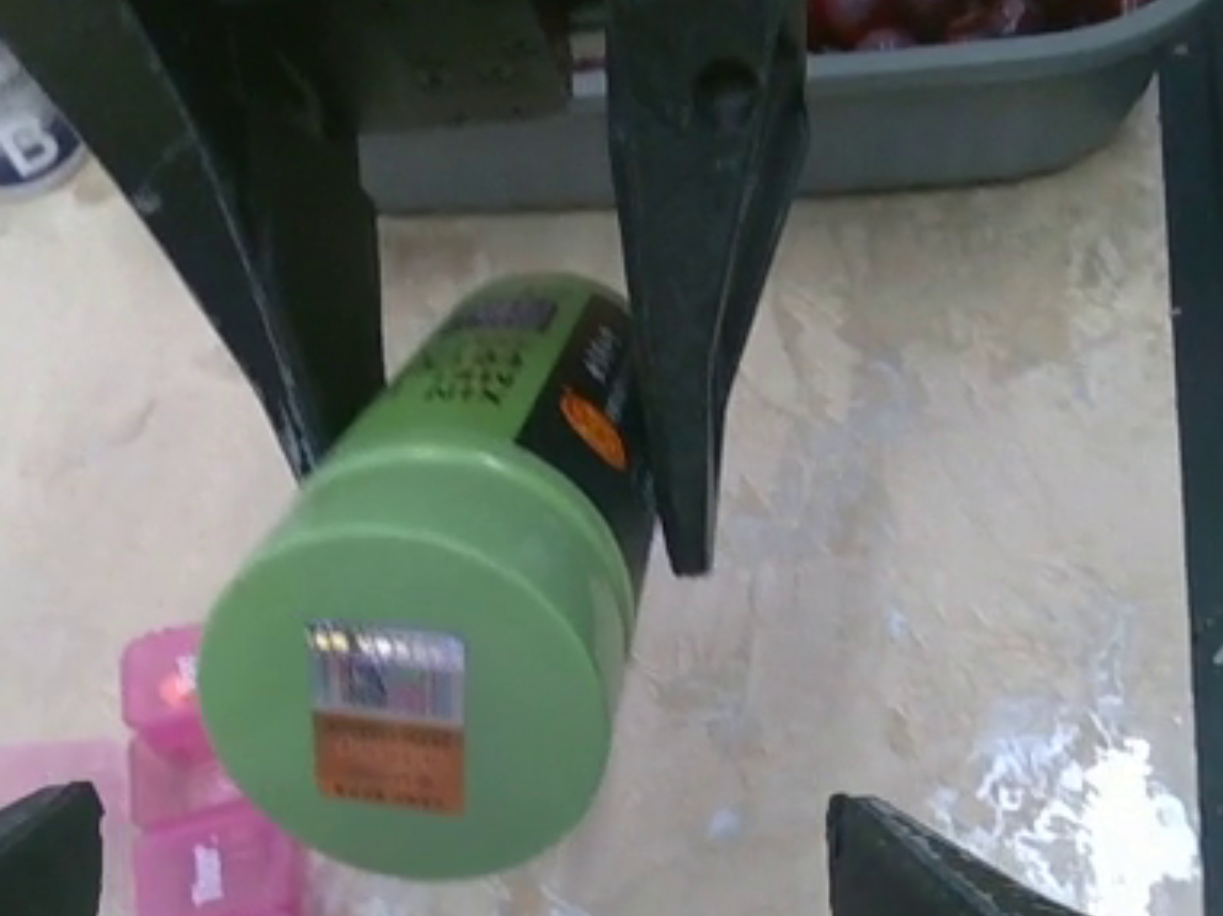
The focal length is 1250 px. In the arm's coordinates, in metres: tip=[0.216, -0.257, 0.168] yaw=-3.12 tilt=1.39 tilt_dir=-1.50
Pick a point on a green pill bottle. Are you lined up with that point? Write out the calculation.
Green pill bottle: pixel (414, 658)
Spot straight below the gripper: (461, 835)
Offset right in the image ≈ 0.000 m
Offset up in the image ≈ 0.013 m
Image right, in the arm's axes = (cos(yaw), sin(yaw)) = (cos(-3.12), sin(-3.12)) = (-1.000, -0.022)
Image up, in the arm's axes = (-sin(yaw), cos(yaw)) = (0.022, -1.000)
Move = offset right × image right + offset up × image up = 0.000 × (-1.000, -0.022) + 0.013 × (0.022, -1.000) = (0.000, -0.013) m
Target = tip + move = (0.216, -0.257) + (0.000, -0.013) = (0.216, -0.270) m
Distance to move = √(0.000² + (-0.013)²) = 0.013 m
Lined up (within 0.02 m)? 0.013 < 0.02, so yes
